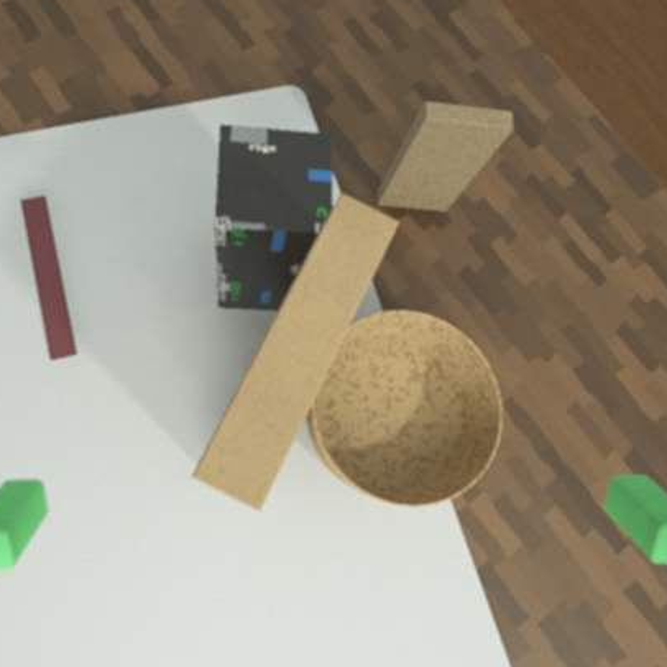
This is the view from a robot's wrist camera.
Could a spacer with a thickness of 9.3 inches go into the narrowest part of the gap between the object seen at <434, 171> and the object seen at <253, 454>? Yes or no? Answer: no
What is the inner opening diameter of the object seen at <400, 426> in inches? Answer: about 4.6 inches
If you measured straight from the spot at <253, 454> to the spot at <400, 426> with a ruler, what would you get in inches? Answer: about 8.2 inches
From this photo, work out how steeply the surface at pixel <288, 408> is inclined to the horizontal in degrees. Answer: about 0 degrees
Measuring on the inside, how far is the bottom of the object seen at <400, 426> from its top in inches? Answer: about 1.8 inches
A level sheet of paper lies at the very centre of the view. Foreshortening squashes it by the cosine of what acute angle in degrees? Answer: about 19 degrees
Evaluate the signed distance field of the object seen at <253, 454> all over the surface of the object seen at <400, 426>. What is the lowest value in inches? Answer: about 0.2 inches
